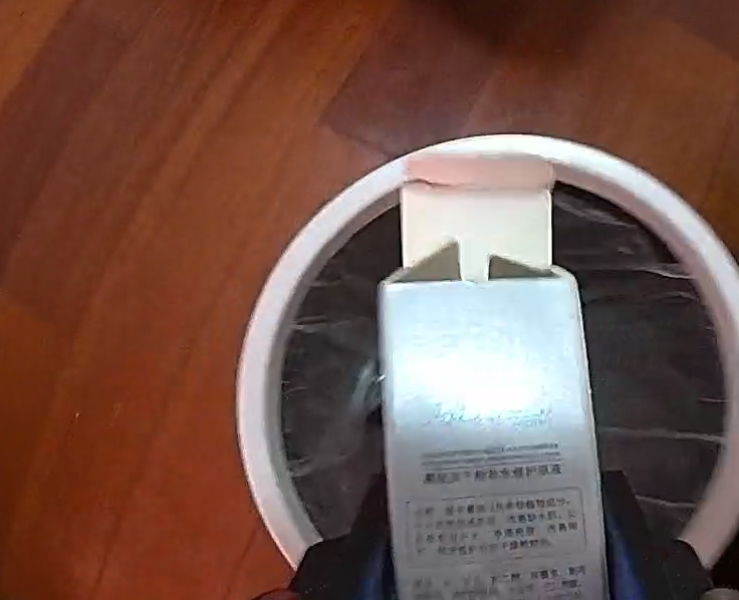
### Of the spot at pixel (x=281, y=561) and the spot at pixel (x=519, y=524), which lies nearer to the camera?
the spot at pixel (x=519, y=524)

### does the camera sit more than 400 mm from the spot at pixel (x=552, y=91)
yes

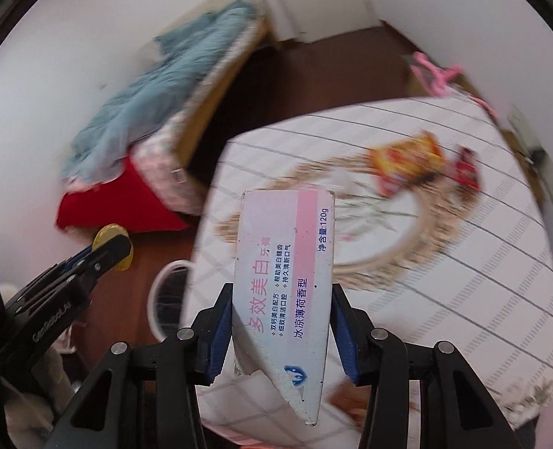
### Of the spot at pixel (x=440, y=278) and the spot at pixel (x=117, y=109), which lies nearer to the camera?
the spot at pixel (x=440, y=278)

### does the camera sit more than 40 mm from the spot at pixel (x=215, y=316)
yes

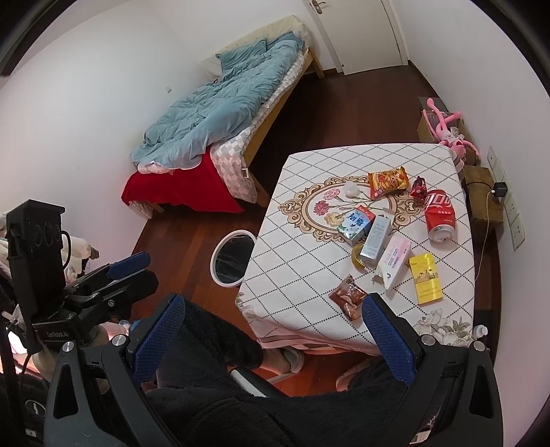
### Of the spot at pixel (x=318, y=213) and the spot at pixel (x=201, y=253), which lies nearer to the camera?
the spot at pixel (x=318, y=213)

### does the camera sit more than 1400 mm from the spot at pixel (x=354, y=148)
no

